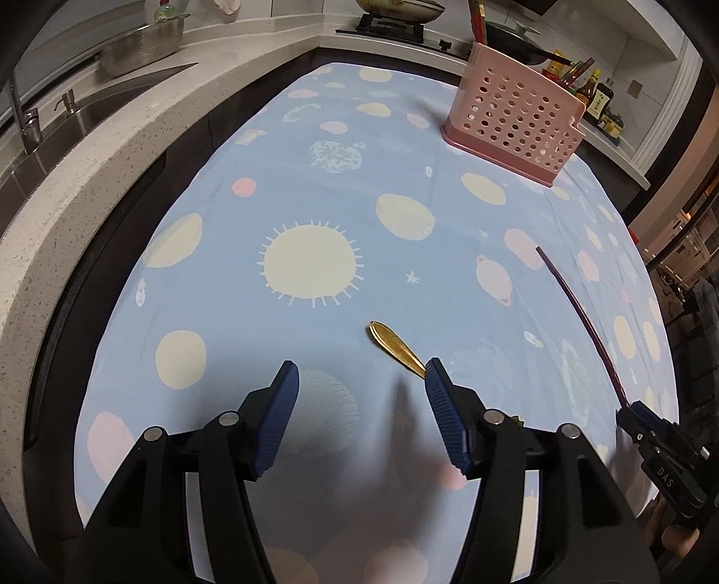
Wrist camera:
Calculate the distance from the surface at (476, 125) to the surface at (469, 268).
0.215 m
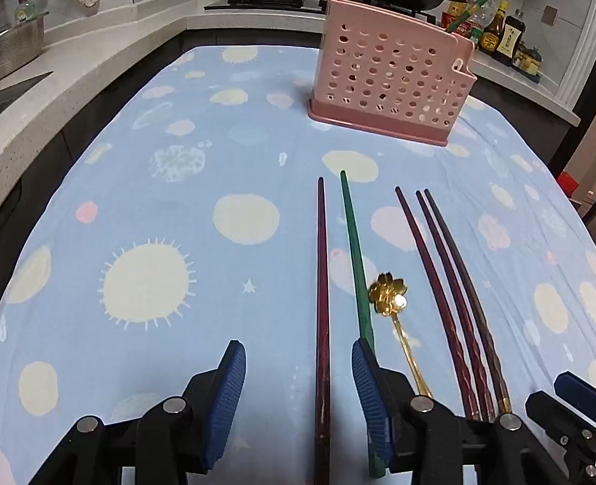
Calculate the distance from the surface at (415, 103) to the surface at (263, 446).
0.359 m
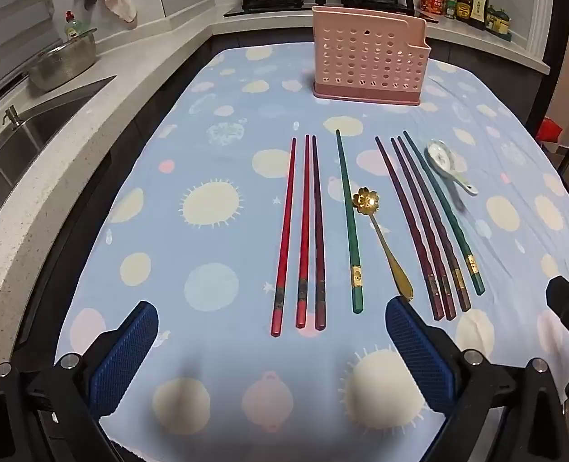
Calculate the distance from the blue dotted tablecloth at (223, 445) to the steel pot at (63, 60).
0.904 m
